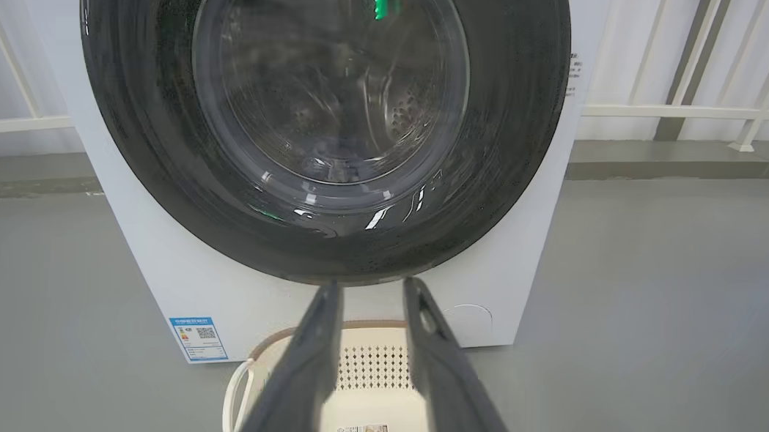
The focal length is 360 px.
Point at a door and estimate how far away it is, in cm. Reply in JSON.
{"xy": [135, 116], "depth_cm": 33.2}
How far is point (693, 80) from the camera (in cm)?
113.2
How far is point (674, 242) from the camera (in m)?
0.90
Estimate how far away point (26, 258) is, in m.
0.89
